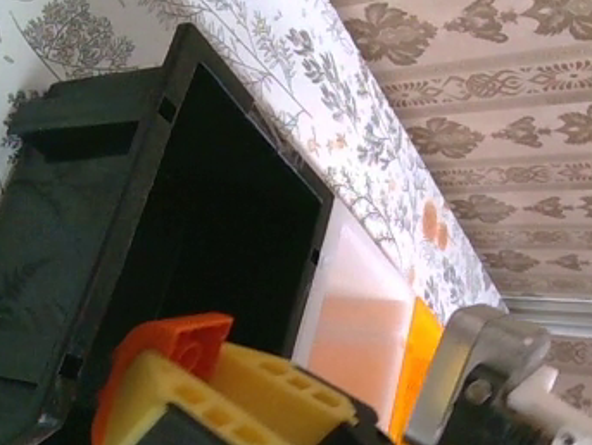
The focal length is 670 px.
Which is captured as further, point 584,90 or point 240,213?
point 584,90

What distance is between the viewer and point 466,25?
0.490m

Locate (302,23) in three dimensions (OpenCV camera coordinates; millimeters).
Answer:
(5, -129, 455)

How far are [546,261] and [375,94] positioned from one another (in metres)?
0.390

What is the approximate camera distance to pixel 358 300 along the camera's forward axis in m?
0.422

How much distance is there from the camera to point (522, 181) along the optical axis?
66.4cm

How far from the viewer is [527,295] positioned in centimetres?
93.3

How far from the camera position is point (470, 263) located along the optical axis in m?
0.771

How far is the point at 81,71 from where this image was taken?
29.8cm

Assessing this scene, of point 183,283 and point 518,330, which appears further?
point 183,283

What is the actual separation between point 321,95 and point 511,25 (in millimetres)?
142

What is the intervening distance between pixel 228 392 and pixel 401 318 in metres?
0.192

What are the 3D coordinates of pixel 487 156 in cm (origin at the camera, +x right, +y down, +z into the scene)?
(18.0, -6.2, 63.6)

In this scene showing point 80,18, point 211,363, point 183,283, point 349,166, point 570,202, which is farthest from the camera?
point 570,202

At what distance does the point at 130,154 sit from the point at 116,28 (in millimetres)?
122

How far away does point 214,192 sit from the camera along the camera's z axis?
1.092ft

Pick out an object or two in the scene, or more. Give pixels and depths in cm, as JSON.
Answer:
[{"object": "white bin", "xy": [354, 332], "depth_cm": 41.5}]

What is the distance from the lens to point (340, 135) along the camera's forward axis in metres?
0.501
